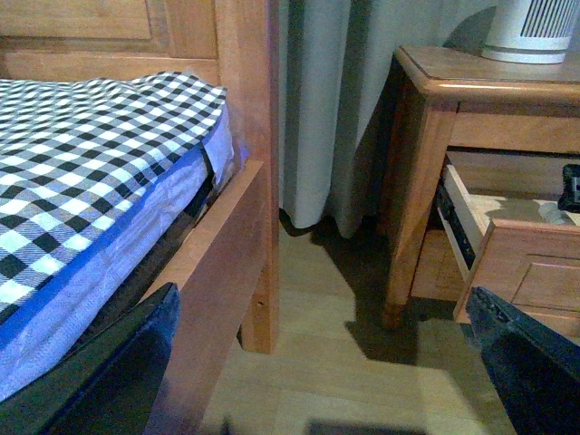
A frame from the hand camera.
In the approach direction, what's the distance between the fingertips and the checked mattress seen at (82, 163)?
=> about 14.4 cm
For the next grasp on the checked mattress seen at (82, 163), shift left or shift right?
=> left
